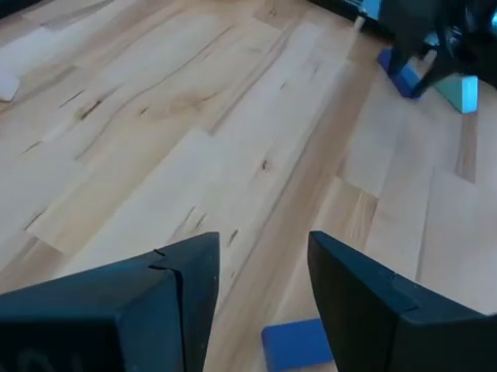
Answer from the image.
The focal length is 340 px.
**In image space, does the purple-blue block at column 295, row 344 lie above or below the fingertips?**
below

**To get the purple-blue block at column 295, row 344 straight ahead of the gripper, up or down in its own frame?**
down

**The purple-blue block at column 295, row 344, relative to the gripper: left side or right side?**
right

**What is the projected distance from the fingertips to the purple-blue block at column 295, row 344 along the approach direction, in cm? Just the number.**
6.3

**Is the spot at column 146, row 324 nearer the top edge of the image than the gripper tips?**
no

